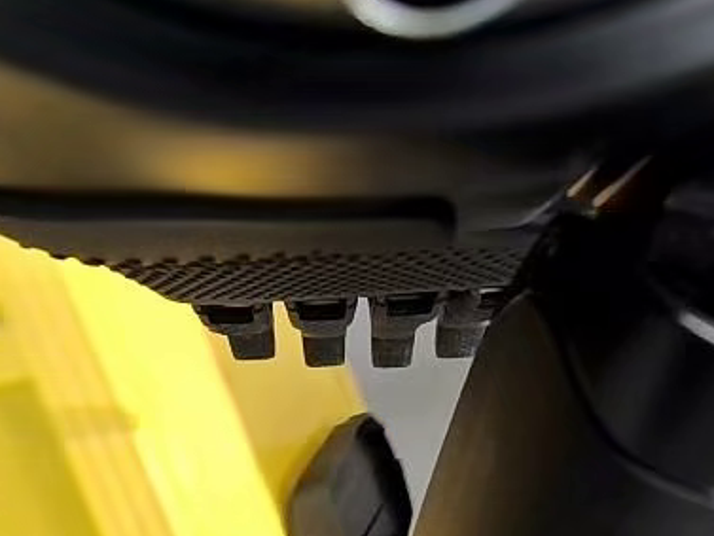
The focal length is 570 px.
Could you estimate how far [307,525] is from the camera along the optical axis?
392 millimetres

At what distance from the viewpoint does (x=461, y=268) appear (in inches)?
3.36

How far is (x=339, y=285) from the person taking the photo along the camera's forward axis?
0.095 meters

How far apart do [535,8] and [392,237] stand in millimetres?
27

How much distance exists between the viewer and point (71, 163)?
0.187 feet

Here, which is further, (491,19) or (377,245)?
(377,245)

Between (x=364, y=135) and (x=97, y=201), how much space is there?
3.1cm

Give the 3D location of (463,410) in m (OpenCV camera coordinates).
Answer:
(0.014, 0.019, 0.074)

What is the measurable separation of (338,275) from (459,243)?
0.027m

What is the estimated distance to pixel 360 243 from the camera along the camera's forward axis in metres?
0.068

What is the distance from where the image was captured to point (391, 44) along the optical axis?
0.160ft

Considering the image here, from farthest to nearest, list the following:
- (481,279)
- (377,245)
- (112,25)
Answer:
(481,279) → (377,245) → (112,25)

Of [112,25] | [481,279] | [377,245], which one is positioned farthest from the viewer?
[481,279]

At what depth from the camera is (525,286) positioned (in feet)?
0.218

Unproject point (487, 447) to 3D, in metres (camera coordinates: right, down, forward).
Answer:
(0.015, 0.022, 0.067)

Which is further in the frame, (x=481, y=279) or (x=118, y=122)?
(x=481, y=279)

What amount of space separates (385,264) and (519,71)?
39 millimetres

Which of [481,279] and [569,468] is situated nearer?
[569,468]

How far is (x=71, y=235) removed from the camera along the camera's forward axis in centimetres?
6.7

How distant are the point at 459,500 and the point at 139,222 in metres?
0.052

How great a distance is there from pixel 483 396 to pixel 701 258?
1.07 inches

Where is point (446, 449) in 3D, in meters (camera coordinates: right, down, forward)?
(0.012, 0.025, 0.076)

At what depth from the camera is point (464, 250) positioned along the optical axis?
7.2 cm
